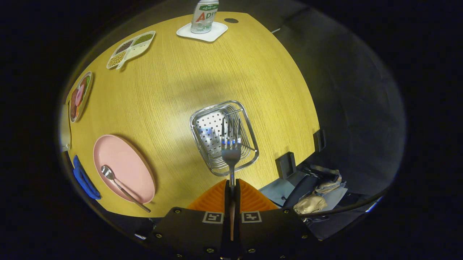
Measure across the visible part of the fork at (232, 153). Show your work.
Real size: about 2.4 cm
Opposite edges: (221, 153), (240, 153)
Size in pixels = 240 - 221 = 19 px
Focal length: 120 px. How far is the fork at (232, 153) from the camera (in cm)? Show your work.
Depth = focal length * real size / size in pixels = 120 * 2.4 / 19 = 15.2 cm
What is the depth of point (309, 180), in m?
0.817
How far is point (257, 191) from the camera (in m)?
0.105
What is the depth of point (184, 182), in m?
0.226
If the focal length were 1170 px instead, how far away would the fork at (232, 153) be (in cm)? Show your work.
Depth = focal length * real size / size in pixels = 1170 * 2.4 / 19 = 147.8 cm
